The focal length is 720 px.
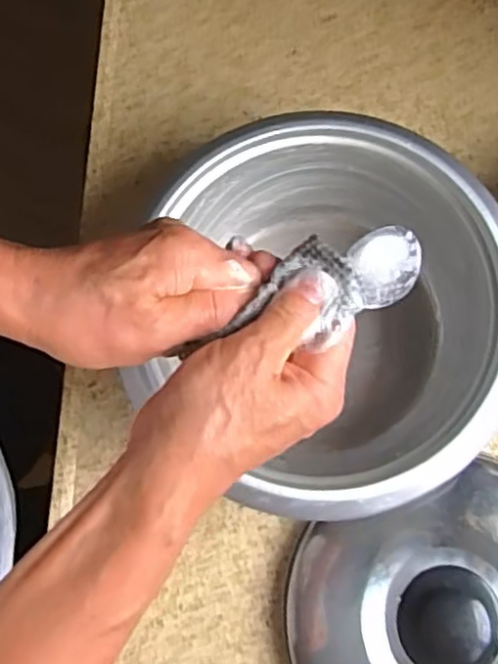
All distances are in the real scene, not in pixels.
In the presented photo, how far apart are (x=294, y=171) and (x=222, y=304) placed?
20.4 centimetres

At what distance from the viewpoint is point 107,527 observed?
0.324m

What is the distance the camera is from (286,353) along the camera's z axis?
34.8 cm

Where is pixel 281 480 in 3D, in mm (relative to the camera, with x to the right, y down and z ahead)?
(20, 85, 433)

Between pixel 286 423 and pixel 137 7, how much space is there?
0.469 m

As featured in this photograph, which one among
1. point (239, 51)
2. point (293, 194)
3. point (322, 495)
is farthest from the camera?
point (239, 51)

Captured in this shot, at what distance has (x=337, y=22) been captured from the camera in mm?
612

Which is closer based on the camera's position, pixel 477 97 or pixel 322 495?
pixel 322 495

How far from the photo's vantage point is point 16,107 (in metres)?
1.610

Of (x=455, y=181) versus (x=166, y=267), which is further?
(x=455, y=181)

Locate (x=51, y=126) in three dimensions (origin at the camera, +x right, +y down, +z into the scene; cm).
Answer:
(-43.8, -46.5, 159.6)

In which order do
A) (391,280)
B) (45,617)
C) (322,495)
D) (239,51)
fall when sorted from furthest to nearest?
(239,51) > (322,495) > (391,280) > (45,617)

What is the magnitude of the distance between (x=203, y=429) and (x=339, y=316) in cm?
8.8

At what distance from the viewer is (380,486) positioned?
0.427 meters

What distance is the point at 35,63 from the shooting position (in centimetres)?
159.8

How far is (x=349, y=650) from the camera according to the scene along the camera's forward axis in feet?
1.915

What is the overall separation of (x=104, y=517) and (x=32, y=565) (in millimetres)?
36

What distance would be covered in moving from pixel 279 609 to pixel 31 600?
0.252m

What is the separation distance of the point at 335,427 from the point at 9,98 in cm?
137.3

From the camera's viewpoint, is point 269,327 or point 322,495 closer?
point 269,327

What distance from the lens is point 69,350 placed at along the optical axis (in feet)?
1.103

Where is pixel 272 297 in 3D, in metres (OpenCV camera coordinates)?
(0.012, -0.019, 0.356)

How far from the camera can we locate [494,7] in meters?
0.604
